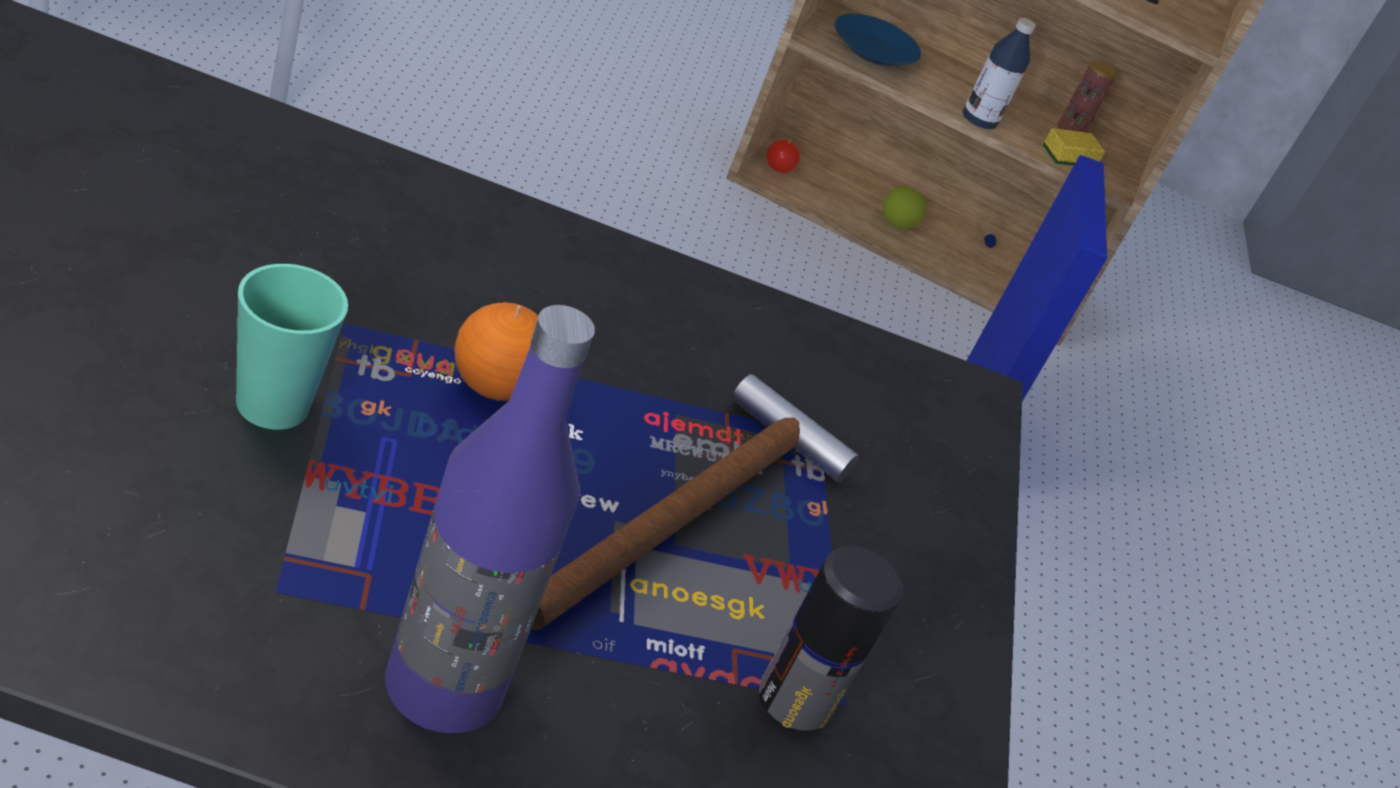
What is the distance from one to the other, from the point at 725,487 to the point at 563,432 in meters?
0.349

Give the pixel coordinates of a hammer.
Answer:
(700, 494)

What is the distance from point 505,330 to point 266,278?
0.577 feet

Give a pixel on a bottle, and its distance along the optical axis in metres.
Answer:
(492, 542), 0.882 metres

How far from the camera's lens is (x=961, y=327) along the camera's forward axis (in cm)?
288.7

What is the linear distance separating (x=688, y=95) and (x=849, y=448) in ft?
6.654

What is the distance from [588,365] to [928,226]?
188.6cm

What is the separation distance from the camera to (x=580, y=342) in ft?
2.702

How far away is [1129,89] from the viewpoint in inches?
113.38

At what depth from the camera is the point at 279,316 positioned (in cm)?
113.4

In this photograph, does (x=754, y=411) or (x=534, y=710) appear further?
(x=754, y=411)

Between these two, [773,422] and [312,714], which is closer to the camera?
[312,714]

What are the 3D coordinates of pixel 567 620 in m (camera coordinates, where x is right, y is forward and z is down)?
(-0.089, 1.087, 0.152)

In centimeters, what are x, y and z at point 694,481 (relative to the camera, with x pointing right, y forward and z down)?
(-0.4, 119.3, 6.5)

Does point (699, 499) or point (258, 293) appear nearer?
point (258, 293)

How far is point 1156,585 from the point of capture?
2.517 m

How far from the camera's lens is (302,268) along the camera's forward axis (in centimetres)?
111.5

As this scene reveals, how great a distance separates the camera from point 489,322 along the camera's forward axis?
3.902 ft

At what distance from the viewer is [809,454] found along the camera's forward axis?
4.191 feet
